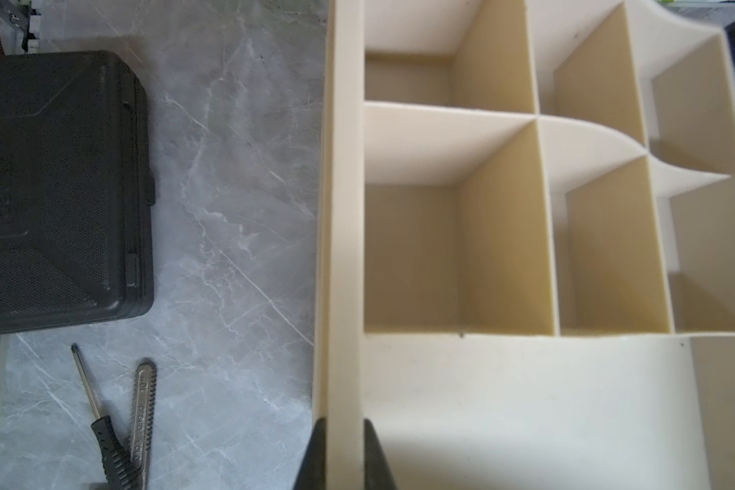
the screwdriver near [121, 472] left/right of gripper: left
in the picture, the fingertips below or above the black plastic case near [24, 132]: below
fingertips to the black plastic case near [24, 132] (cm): 36.9
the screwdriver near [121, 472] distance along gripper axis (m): 0.121
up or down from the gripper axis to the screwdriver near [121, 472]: down
